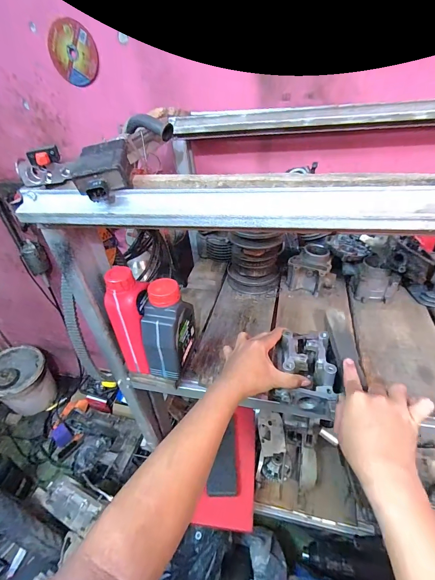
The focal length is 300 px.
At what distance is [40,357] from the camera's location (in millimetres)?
1641

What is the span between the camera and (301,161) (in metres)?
0.871

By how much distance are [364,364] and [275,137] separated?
63.3 cm

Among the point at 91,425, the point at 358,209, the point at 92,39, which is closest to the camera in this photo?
the point at 358,209

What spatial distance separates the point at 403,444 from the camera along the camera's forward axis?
338mm

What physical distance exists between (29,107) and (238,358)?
989 mm

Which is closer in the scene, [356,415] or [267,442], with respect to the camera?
[356,415]

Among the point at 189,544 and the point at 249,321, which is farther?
the point at 189,544

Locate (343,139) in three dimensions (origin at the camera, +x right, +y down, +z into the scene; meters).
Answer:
(0.346, -0.413, 0.824)

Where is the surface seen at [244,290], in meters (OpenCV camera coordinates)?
(0.072, 0.001, 0.805)

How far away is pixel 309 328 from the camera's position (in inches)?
26.43

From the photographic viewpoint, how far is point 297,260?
760mm

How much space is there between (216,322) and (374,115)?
577 millimetres

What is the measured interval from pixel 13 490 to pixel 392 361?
64.77 inches

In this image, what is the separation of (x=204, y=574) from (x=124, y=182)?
3.890 ft

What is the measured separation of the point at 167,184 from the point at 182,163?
1.680 ft

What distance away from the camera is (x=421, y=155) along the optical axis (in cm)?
81.3

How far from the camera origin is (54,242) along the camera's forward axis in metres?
0.429

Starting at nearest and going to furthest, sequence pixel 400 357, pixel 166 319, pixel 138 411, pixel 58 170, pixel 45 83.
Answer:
pixel 58 170 < pixel 166 319 < pixel 400 357 < pixel 138 411 < pixel 45 83

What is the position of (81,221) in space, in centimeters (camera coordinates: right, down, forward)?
(-16.6, -8.3, 36.8)

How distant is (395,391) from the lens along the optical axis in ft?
1.282

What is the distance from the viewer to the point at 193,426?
390mm

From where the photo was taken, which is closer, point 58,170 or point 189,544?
point 58,170
